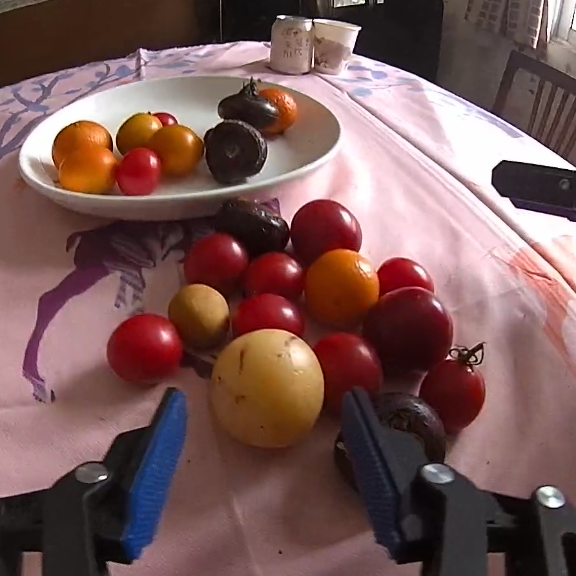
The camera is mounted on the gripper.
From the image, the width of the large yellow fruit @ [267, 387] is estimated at 4 cm.
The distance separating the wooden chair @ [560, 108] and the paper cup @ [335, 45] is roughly 65 cm.
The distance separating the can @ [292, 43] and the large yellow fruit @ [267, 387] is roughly 55 cm.
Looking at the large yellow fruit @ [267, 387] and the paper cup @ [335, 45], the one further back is the paper cup.
